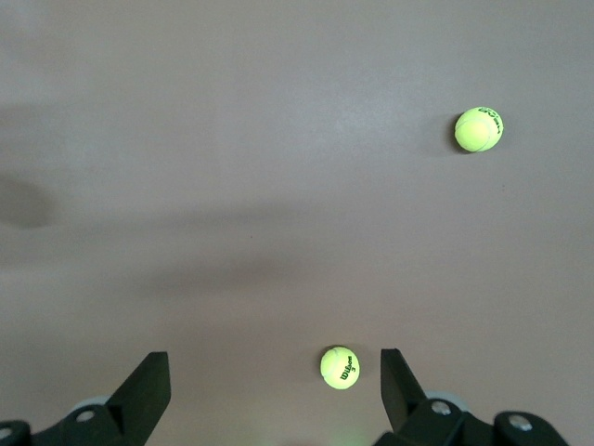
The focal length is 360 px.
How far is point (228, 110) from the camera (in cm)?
58.2
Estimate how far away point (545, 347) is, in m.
0.65
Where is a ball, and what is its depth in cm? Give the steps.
Pixel: (479, 125)
Edge pixels: (479, 107), (479, 150)
Apparent span = 150 - 107 = 43 px
Physical span ~ 6.4 cm
Depth = focal length * physical span / apparent span = 360 * 6.4 / 43 = 53.6 cm
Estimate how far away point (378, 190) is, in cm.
60.3
